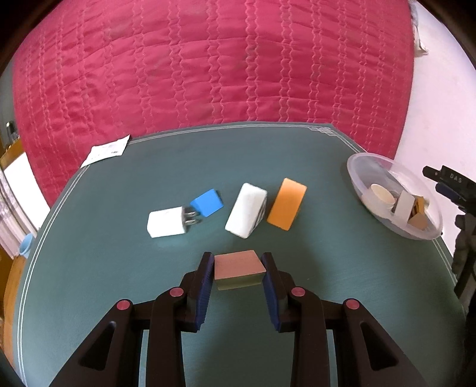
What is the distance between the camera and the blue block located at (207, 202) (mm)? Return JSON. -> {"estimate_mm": 232}
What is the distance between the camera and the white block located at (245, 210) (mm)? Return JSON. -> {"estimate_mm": 207}
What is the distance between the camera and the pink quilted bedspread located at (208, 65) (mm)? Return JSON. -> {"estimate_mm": 370}
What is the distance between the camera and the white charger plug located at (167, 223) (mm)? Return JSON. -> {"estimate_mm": 193}
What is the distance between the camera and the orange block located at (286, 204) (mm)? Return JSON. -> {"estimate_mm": 214}
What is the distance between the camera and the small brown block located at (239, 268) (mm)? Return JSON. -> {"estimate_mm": 104}
